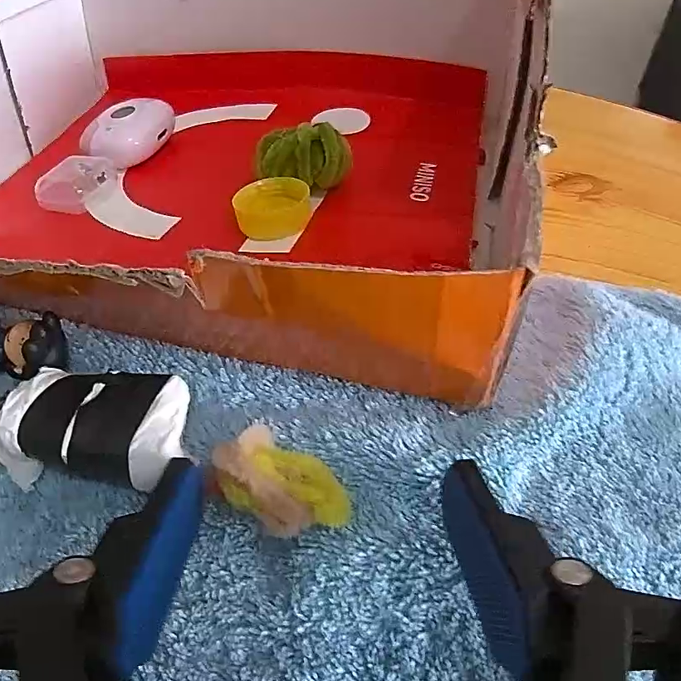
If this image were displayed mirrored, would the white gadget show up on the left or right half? right
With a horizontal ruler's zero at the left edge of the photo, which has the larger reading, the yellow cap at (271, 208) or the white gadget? the yellow cap
